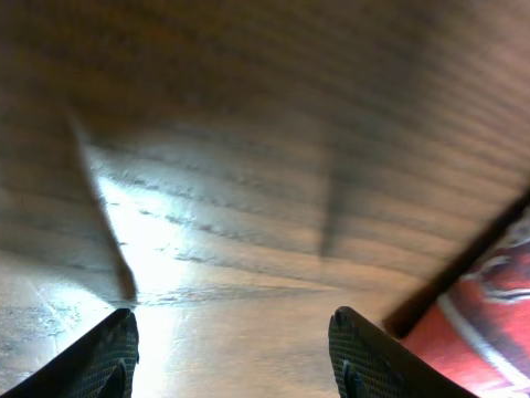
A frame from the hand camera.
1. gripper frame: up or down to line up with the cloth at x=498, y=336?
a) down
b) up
a
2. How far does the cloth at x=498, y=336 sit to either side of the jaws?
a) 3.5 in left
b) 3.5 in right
b
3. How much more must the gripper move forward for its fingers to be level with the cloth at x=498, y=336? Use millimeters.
17 mm
